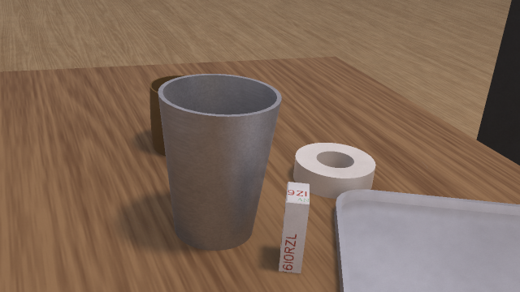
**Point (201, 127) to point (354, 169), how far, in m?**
Approximately 0.18 m

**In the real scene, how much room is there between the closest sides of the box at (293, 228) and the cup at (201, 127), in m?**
Approximately 0.02 m

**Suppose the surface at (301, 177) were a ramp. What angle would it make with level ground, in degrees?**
Approximately 90 deg

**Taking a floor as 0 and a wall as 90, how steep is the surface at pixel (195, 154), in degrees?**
Approximately 83 deg

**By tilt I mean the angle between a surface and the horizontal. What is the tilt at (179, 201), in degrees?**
Approximately 83 deg

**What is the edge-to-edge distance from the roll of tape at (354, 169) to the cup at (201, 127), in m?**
Approximately 0.07 m

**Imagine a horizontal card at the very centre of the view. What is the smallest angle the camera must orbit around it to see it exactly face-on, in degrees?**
Approximately 65 deg

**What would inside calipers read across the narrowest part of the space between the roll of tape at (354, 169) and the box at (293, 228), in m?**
Approximately 0.08 m

